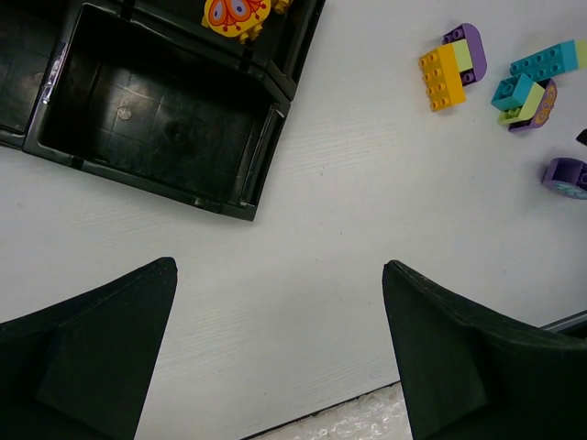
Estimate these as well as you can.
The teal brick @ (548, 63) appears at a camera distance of 0.39 m.
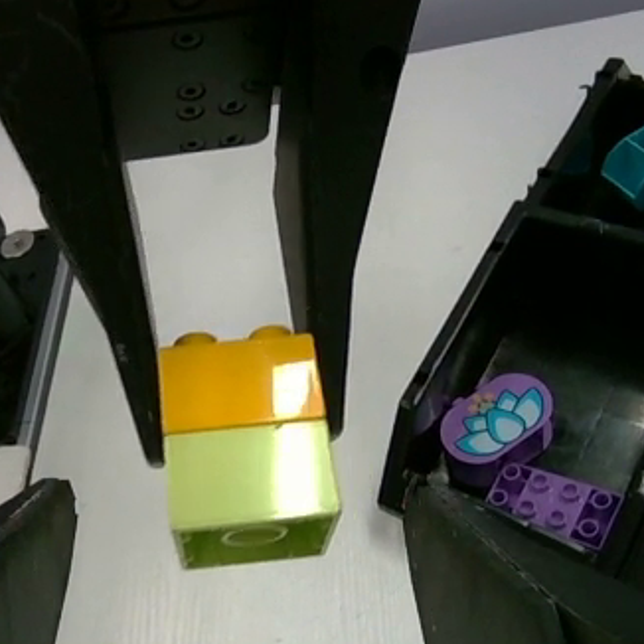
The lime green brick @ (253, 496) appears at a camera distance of 0.14 m.
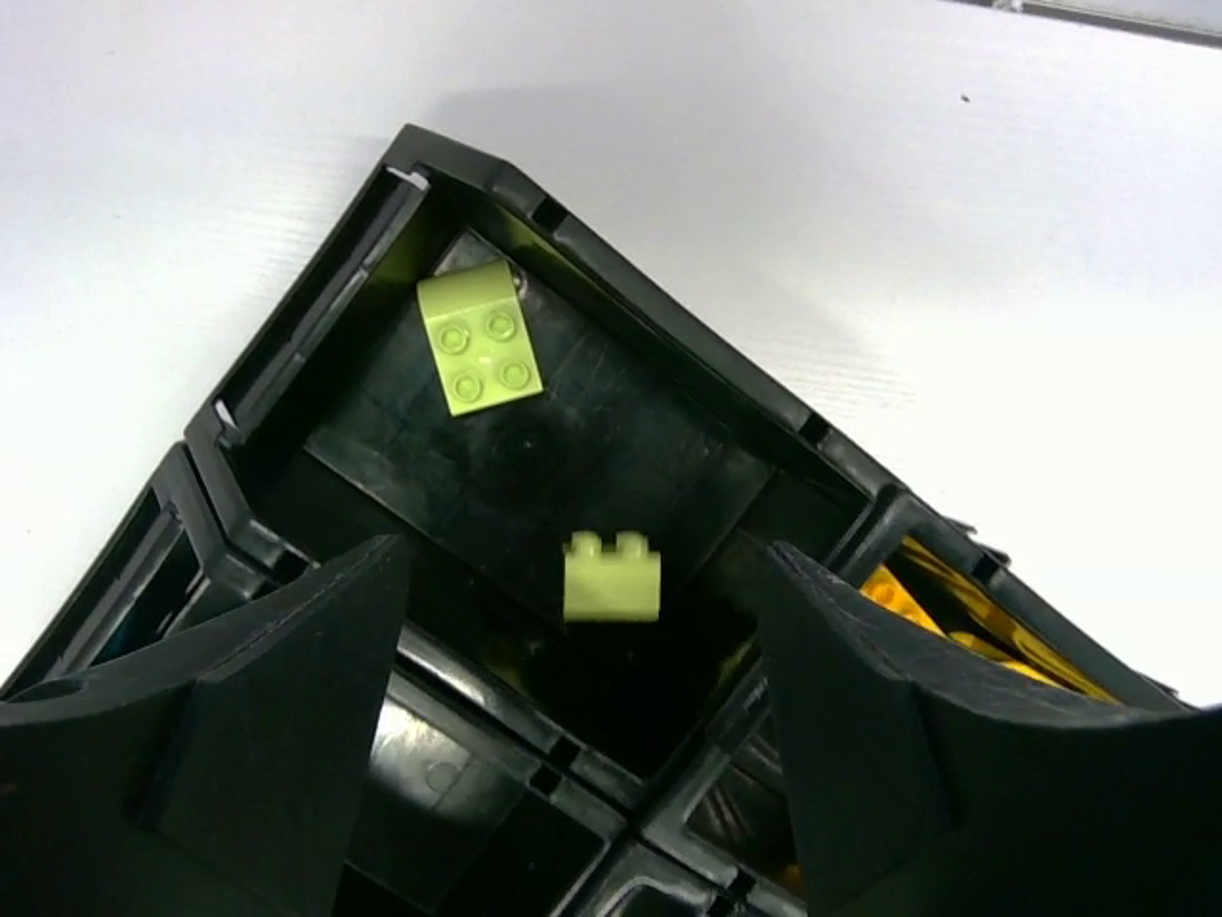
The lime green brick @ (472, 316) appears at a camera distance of 0.24 m.
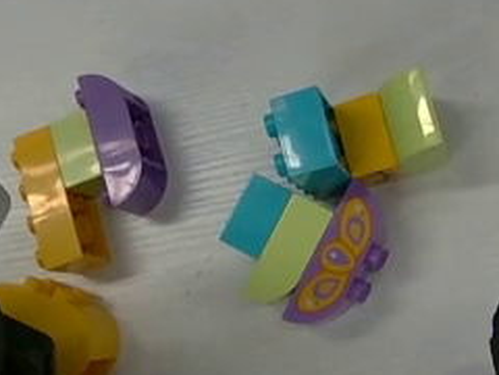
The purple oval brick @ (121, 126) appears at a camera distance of 0.36 m.
